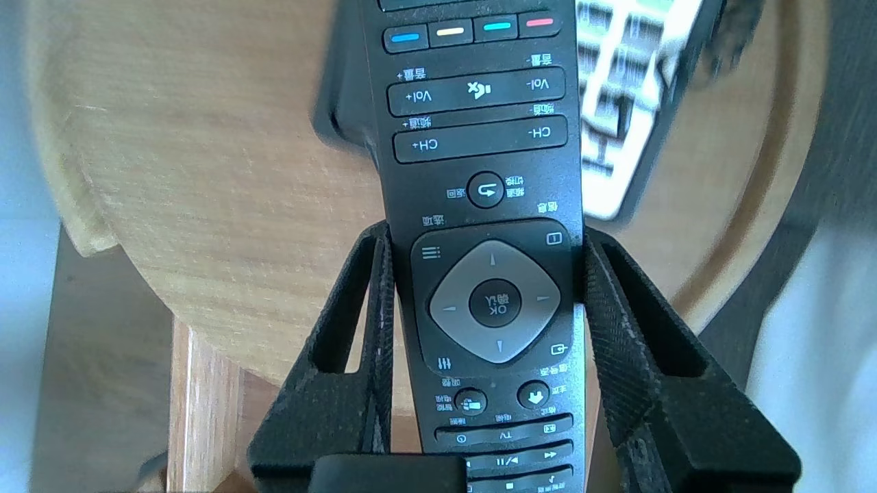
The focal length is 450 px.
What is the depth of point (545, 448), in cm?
12.1
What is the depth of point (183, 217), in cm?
24.8
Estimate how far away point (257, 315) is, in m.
0.24
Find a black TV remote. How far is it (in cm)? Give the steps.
Pixel: (473, 72)
Edge pixels: (394, 249), (582, 240)
Span in the image = √((582 - 394)² + (249 - 240)²) = 188 px
Real span ≈ 4.7 cm
Depth = focal length · real span / span in the image = 450 · 4.7 / 188 = 11.2 cm
